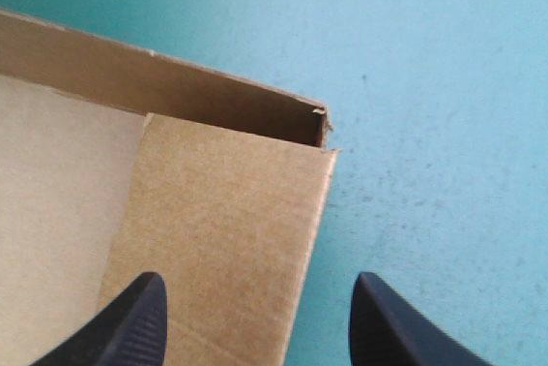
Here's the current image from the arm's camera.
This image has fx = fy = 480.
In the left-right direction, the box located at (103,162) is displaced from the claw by 0.089m left.
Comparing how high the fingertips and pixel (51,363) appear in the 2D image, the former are higher.
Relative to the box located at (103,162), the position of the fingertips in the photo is lower.
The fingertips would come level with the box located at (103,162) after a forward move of 0.169m.
